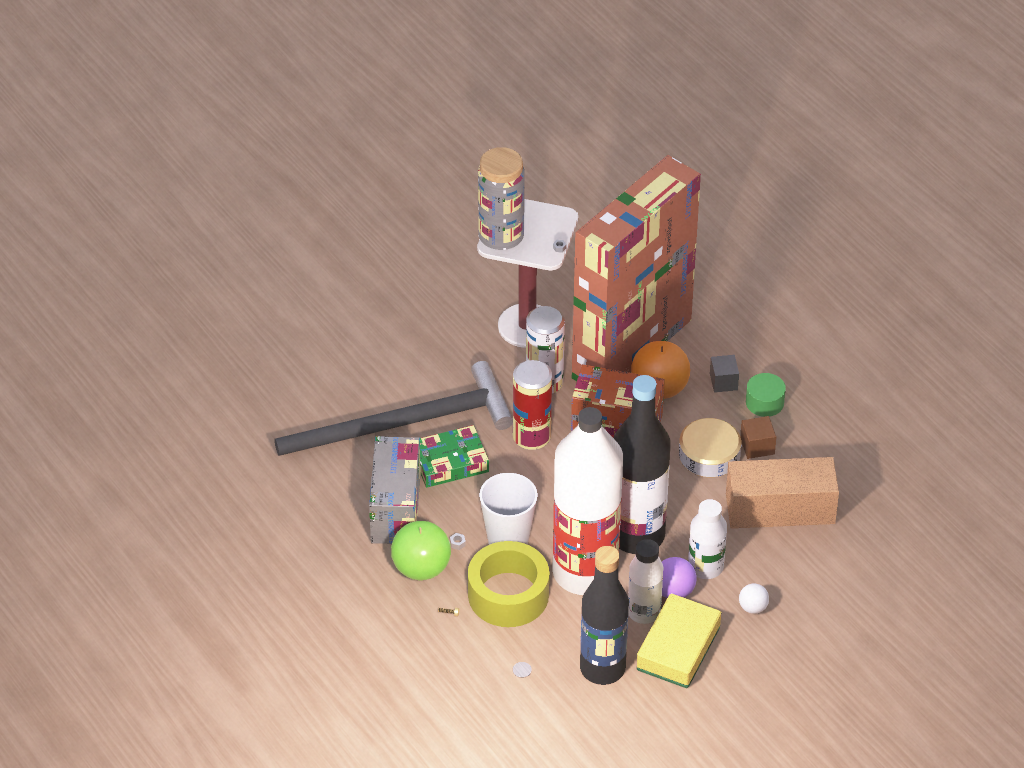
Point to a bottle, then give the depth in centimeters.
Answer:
[585,500], 423.8 centimeters

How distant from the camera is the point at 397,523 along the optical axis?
440.8cm

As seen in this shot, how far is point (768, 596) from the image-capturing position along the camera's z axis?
434.9 centimetres

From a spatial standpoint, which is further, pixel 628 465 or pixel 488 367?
pixel 488 367

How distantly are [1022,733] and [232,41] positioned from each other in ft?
5.61

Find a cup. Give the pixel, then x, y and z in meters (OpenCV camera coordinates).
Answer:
(508, 507), at (-0.005, 0.166, 4.437)

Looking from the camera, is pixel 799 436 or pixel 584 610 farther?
pixel 799 436

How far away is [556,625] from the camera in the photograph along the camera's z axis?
14.270 feet

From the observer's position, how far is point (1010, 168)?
4.93 meters

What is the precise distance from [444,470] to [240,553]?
30.2 cm

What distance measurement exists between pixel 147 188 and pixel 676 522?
998 mm

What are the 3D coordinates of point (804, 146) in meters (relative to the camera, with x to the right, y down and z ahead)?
(0.441, -0.358, 4.960)

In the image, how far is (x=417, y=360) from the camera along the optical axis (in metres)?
4.67

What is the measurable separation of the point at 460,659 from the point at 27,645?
0.57m

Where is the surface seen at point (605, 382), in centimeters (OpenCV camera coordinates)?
(12.9, -0.2, 453.6)

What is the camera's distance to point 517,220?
4500 mm

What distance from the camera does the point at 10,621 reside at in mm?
4351

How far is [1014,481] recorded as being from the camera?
14.826ft
